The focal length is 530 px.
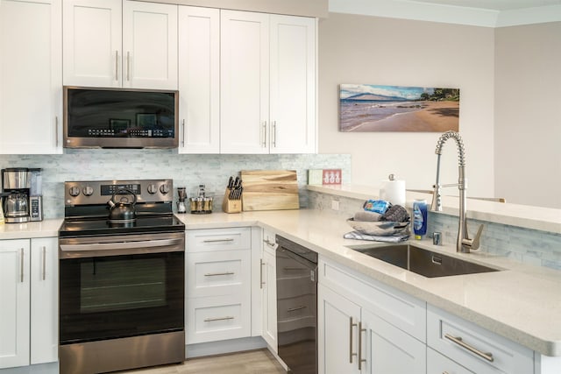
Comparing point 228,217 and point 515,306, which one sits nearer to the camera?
point 515,306

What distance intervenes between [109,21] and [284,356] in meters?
2.22

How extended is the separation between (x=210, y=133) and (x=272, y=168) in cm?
67

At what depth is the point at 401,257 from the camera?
246cm

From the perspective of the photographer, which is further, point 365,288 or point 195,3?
point 195,3

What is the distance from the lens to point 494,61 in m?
4.71

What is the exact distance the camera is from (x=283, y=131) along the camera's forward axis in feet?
11.9

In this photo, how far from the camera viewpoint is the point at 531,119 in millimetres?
4578

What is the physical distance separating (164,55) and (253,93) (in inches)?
24.6

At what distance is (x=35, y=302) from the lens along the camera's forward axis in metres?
2.88

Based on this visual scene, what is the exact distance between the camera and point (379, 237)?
8.10ft

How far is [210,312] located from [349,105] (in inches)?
77.8

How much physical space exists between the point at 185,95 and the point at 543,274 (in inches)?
93.0

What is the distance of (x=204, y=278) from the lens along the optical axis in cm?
322

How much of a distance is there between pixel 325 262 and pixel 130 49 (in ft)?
6.09

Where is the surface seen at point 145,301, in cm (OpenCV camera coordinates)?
(-77, 66, 304)

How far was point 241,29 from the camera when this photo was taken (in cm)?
350

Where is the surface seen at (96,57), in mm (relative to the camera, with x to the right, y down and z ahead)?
(-1106, -781, 3186)

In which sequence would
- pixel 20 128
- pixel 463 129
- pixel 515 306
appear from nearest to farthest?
pixel 515 306
pixel 20 128
pixel 463 129

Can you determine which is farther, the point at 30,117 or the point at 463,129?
the point at 463,129

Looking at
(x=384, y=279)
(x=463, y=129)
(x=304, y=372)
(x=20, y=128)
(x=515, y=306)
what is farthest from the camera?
(x=463, y=129)

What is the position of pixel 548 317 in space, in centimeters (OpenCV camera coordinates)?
(68, 33, 135)

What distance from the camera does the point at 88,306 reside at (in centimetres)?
293
